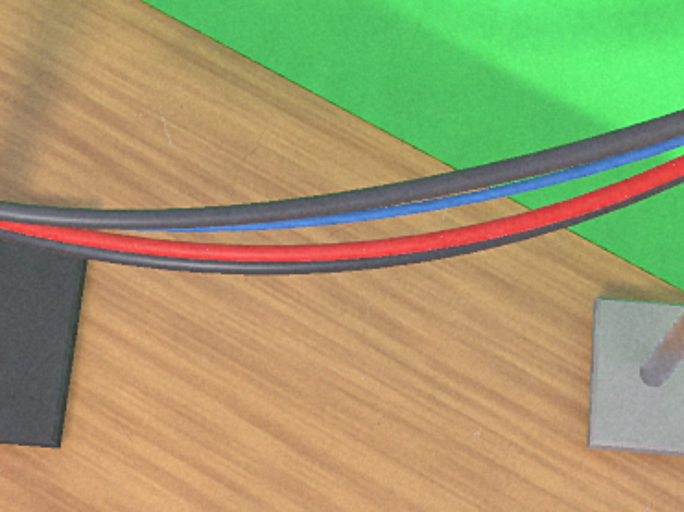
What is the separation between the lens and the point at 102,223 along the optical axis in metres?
0.585

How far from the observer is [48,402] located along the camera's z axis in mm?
735

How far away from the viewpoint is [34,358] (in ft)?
2.437

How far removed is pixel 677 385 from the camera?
0.734 m

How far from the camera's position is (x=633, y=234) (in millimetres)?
1032

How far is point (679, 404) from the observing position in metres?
0.731

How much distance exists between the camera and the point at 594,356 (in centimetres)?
74.1
